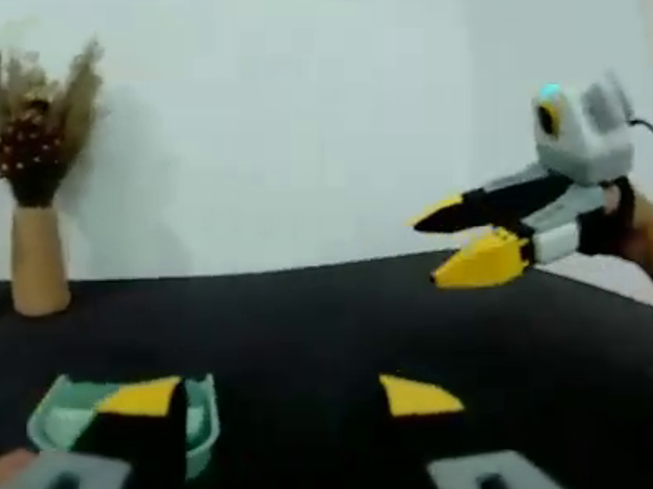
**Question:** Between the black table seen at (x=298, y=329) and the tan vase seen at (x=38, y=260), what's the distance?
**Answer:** 0.34m

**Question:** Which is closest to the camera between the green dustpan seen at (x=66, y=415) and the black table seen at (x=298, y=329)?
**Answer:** The green dustpan

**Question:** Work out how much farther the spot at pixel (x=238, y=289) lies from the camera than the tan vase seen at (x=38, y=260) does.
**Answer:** 0.21m

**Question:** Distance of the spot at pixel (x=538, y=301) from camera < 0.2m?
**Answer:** No

